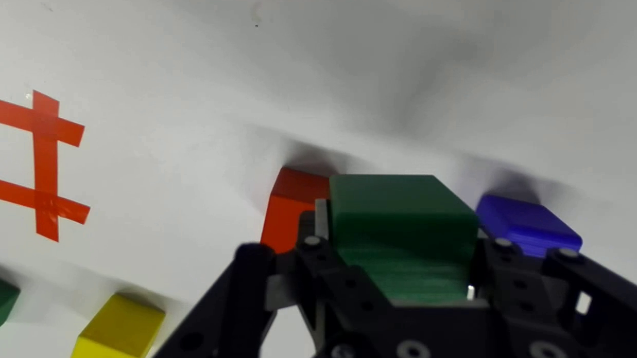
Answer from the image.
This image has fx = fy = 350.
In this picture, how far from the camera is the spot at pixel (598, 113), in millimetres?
242 millimetres.
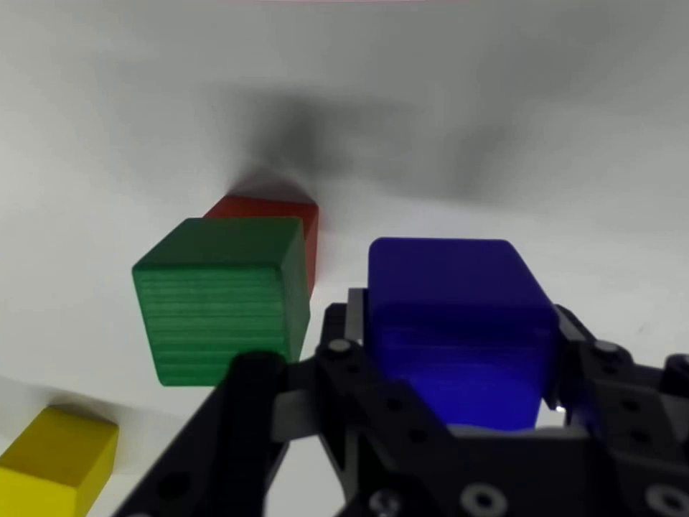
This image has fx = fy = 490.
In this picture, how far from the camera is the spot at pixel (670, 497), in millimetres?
70 millimetres.
